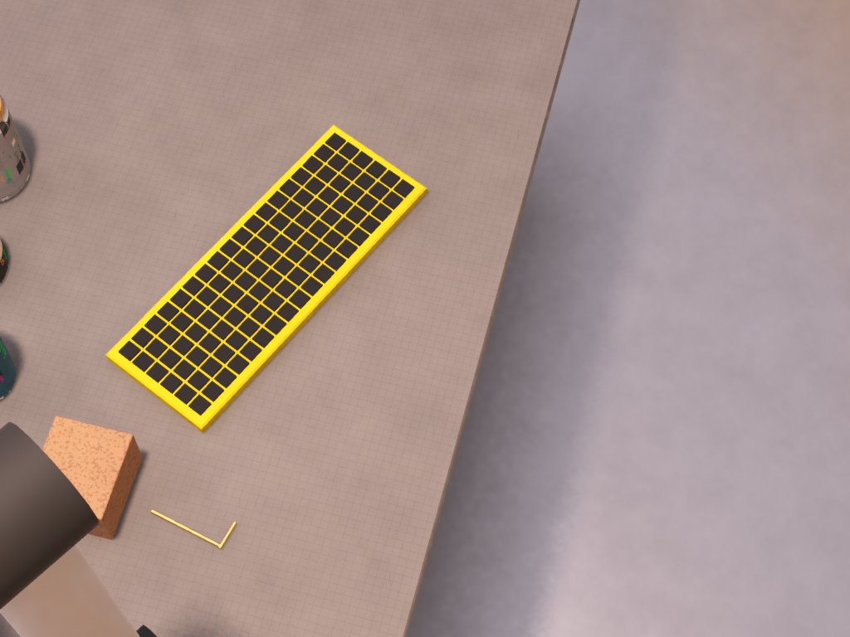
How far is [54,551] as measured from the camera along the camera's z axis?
94.0cm

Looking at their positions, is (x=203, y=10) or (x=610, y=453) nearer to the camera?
(x=203, y=10)

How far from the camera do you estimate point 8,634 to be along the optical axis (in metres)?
1.40

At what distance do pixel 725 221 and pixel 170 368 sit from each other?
1109 millimetres

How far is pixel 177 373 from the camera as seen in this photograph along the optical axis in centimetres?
150.6

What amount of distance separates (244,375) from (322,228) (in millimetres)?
184

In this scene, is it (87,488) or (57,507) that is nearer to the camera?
(57,507)

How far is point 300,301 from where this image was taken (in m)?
1.54

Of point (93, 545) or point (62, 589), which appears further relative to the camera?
point (93, 545)

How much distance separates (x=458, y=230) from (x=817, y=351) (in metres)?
0.84

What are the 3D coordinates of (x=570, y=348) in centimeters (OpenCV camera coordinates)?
(21.5, 4.5, 222.7)

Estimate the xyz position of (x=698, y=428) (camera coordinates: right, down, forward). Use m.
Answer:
(0.394, 0.158, 2.173)

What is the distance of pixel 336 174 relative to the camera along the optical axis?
1.62 m

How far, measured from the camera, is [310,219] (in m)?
1.59

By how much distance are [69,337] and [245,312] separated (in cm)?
18.2

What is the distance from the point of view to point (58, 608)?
3.293 ft

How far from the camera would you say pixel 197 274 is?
5.108ft

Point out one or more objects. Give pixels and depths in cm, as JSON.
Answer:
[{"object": "hex key", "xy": [195, 532], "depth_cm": 144.5}]
